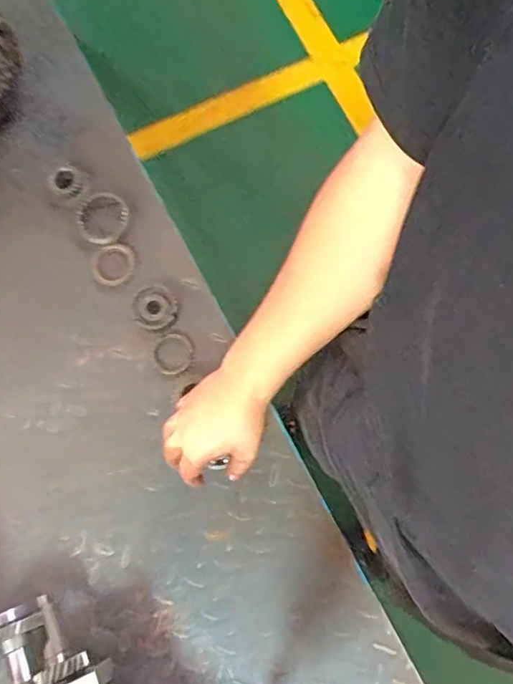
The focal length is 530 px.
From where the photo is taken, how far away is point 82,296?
0.682 meters

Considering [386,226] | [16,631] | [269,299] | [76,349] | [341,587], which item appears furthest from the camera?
[76,349]

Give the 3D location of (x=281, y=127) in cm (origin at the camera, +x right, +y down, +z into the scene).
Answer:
(2.5, -21.9, 54.6)

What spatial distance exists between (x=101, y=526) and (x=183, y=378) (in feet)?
0.643

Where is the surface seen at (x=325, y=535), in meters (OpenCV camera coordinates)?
(0.079, 0.220, 0.607)

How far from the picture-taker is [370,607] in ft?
1.939

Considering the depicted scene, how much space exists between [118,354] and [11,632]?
0.313m

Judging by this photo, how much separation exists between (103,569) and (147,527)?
0.218 feet

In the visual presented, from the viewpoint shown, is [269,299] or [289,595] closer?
[269,299]

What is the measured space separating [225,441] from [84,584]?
269mm

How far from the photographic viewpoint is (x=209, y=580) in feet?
1.983

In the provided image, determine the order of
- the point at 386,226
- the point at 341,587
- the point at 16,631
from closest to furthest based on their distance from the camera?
the point at 386,226
the point at 16,631
the point at 341,587

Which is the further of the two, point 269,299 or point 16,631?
point 16,631

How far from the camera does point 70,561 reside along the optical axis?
2.008 feet

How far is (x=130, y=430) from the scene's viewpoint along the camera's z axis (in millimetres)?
643

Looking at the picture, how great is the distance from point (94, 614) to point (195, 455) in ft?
0.800

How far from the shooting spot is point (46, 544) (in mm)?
617

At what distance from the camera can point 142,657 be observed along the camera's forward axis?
1.915ft

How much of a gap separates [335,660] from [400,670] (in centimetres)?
7.0

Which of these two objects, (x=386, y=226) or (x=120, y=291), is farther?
(x=120, y=291)

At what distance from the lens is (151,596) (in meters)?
0.600

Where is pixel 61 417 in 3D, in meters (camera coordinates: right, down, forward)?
(-0.237, 0.092, 0.649)

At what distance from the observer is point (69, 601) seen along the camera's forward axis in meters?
0.601
